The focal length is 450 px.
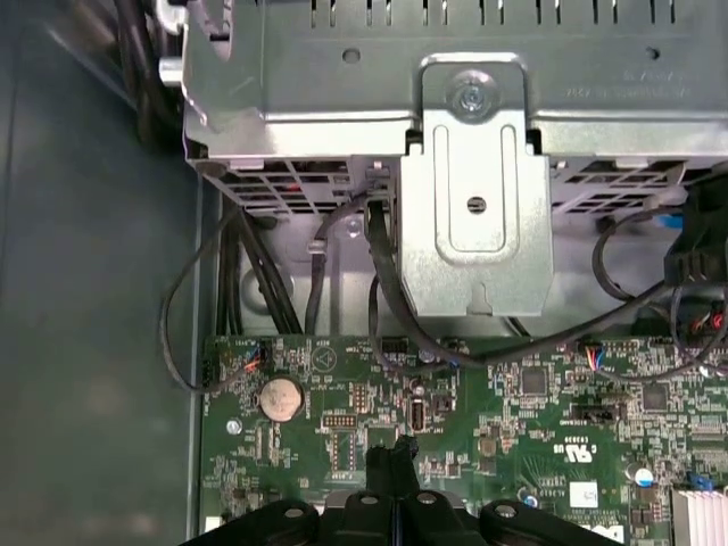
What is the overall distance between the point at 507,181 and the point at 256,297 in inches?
5.86

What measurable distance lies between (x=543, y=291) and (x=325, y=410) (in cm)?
12.5

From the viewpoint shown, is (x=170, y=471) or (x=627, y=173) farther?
(x=170, y=471)

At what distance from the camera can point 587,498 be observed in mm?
214

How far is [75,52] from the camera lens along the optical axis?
13.6 centimetres

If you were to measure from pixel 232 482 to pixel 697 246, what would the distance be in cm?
22.6

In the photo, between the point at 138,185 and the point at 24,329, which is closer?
the point at 24,329

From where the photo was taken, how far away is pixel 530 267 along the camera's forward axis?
5.64 inches

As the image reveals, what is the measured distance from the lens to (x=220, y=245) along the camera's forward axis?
245mm

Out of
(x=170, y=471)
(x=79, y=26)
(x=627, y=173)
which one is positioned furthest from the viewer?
(x=170, y=471)

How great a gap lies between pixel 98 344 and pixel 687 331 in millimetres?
253

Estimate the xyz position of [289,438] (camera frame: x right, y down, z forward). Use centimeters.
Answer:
(-3.6, 7.8, 22.1)

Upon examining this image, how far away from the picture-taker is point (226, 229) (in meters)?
0.244

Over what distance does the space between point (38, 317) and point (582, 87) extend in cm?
17.8

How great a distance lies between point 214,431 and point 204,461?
1.5cm

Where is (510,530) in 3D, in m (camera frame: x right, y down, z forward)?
(0.031, 0.052, 0.093)

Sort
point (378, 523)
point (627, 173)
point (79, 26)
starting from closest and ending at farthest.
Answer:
point (378, 523)
point (79, 26)
point (627, 173)

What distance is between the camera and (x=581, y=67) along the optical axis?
0.485 feet

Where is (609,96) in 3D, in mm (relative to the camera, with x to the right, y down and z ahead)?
(81, -60, 147)

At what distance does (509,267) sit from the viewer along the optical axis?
0.143 metres

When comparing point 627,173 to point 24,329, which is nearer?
point 24,329

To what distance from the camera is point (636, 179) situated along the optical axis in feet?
0.575

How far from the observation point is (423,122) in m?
0.149
